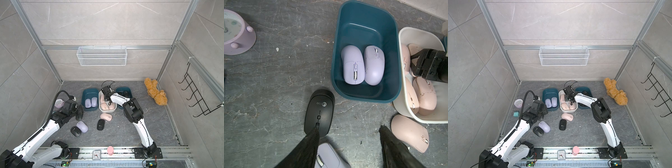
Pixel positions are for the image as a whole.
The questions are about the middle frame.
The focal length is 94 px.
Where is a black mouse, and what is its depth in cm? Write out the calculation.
Location: (319, 112)
Endpoints: (306, 109), (332, 115)
Size in pixels = √((332 - 306)² + (115 - 109)²) = 27 px
Actual size ≈ 5.7 cm
Depth = focal length · actual size / size in pixels = 94 · 5.7 / 27 = 19.8 cm
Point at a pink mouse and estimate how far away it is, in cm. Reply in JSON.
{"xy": [410, 133], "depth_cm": 23.3}
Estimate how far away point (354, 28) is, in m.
0.305
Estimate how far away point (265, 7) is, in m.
0.262
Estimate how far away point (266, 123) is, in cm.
20.1
